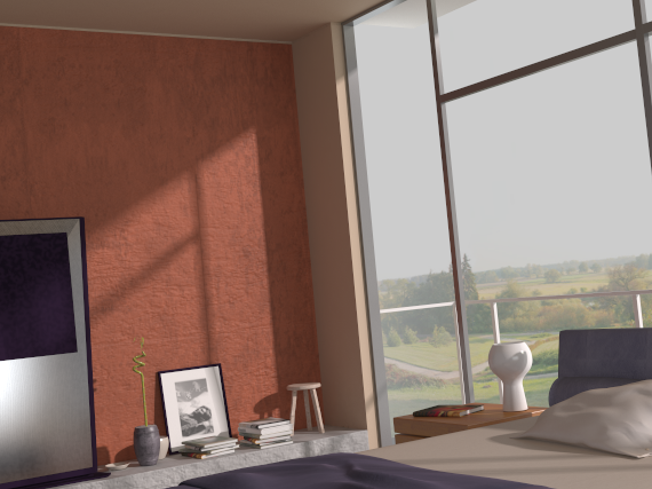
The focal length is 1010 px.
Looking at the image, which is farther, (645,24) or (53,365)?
(53,365)

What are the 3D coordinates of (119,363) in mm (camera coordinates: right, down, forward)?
(-1359, 783, 6826)

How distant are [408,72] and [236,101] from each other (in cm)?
1719

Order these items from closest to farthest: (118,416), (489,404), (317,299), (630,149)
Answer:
(489,404) < (118,416) < (317,299) < (630,149)

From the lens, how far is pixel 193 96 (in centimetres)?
726

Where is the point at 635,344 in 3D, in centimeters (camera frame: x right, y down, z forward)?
(140, 45, 453)

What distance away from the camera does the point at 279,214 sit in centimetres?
753

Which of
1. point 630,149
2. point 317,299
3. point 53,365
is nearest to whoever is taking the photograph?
point 53,365

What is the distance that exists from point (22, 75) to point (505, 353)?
3.66 metres

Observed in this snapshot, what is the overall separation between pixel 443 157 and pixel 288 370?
207cm

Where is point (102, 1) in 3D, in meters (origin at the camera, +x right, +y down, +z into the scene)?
(-1.38, -1.50, 6.31)

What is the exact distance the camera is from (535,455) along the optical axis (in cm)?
383

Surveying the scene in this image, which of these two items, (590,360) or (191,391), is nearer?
(590,360)

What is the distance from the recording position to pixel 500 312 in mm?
23628

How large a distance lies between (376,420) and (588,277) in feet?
56.5

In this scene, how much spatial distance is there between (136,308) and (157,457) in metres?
1.02

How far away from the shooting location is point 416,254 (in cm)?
2396

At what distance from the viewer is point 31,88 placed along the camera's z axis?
6675 mm

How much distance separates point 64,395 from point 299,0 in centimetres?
288

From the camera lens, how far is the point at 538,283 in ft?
77.1

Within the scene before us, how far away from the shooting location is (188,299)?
7.11 m

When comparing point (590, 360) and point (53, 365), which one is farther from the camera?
point (53, 365)

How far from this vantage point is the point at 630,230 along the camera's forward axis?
23.2 m
